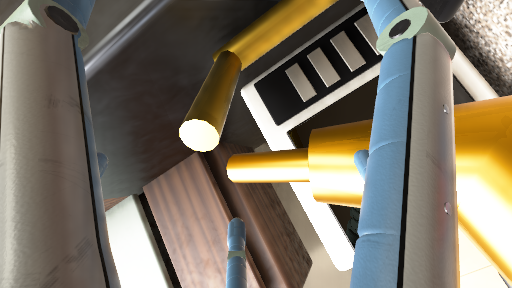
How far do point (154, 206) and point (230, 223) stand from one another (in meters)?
0.836

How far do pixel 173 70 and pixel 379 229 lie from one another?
1.570 feet

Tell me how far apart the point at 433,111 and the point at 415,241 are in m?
0.026

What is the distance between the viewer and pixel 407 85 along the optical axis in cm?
5.5

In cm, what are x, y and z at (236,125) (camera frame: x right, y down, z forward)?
(-6.5, -6.2, 87.3)

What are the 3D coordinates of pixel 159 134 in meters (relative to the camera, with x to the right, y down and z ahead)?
(-0.246, -0.024, 0.664)

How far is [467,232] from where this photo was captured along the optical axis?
0.191 m

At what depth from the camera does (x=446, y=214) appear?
43 mm

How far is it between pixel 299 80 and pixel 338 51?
0.297ft

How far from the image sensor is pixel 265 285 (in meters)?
0.844

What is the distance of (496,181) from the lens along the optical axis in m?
0.161

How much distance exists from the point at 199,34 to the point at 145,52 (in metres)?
0.088

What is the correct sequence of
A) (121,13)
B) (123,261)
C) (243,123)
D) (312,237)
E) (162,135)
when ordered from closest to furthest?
(121,13) → (162,135) → (243,123) → (123,261) → (312,237)

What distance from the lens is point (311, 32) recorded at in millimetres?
575

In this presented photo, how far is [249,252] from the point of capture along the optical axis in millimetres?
872

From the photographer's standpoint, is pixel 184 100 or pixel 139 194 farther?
pixel 139 194

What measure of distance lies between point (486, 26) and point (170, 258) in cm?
108.8

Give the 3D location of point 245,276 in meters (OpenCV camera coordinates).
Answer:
(-0.007, 0.086, 0.170)

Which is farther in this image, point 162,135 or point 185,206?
point 185,206

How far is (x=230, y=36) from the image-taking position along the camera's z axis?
458 mm

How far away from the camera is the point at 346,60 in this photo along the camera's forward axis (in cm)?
49.7

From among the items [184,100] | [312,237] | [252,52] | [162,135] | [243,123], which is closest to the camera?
[252,52]

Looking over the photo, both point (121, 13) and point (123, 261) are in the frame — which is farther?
point (123, 261)
